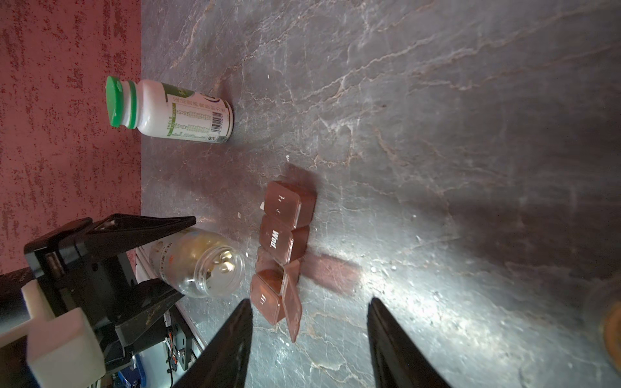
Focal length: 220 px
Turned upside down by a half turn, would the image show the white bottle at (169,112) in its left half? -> no
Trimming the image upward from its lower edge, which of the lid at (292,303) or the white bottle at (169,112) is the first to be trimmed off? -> the lid
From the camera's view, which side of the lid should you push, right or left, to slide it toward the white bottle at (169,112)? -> right
